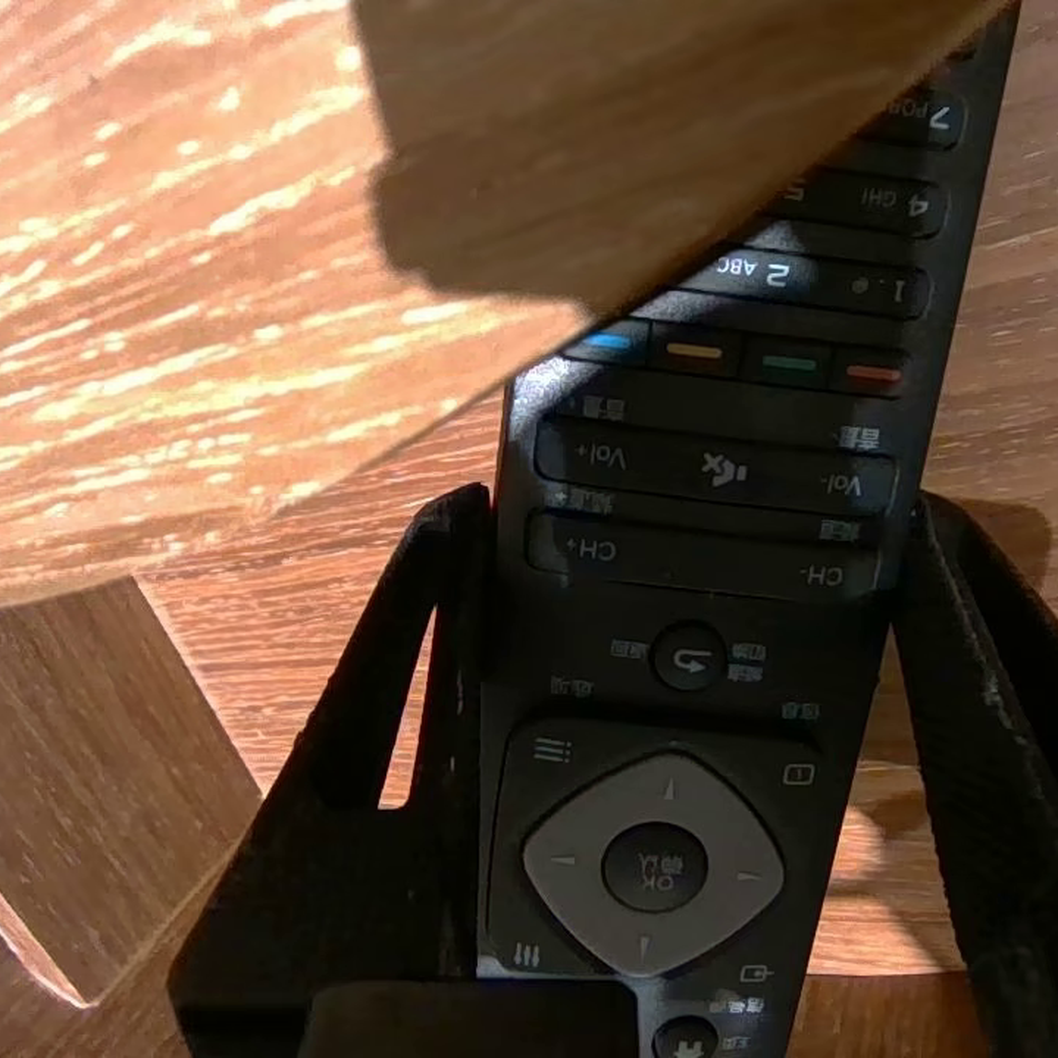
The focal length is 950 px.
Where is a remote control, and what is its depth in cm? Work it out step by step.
Location: (714, 435)
Edges: (499, 462), (900, 549)
Size in the image = sqrt((900 - 499)^2 + (549 - 462)^2) = 410 px
Physical size ≈ 4.2 cm
Distance = focal length * physical size / size in the image = 950 * 4.2 / 410 = 9.7 cm
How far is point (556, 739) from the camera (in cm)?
10.0
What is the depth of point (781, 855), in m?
0.10
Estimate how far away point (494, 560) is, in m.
0.10
